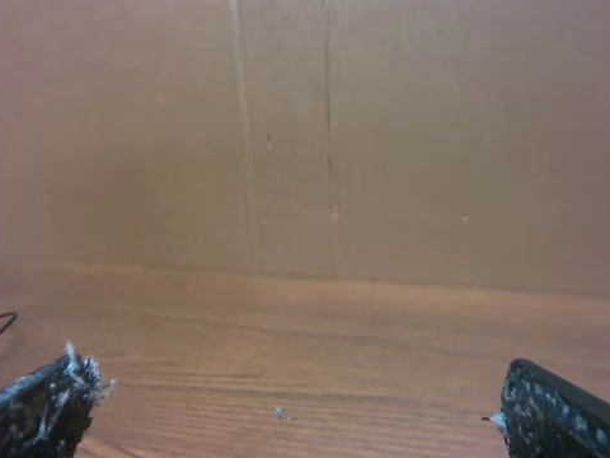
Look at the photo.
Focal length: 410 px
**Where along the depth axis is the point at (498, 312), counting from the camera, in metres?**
0.543 metres

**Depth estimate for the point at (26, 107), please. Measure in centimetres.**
77.4 centimetres

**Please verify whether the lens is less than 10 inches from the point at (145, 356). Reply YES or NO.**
NO

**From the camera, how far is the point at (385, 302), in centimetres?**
59.6 centimetres

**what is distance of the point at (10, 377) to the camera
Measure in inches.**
19.2 inches

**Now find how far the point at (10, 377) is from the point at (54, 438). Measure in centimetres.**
52.4 centimetres

